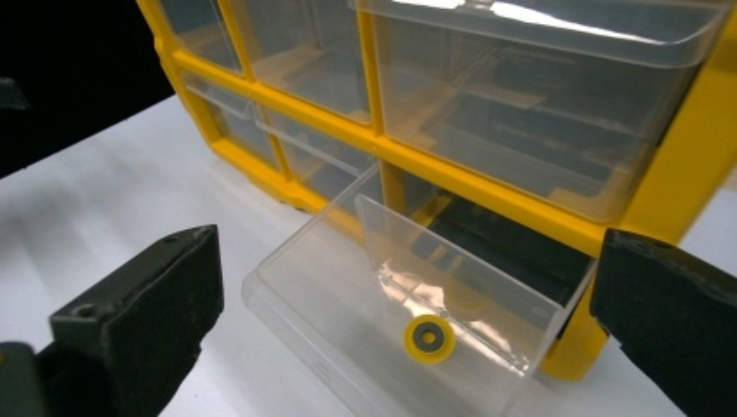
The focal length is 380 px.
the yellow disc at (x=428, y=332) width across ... 2.8 centimetres
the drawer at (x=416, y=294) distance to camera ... 25.5 centimetres
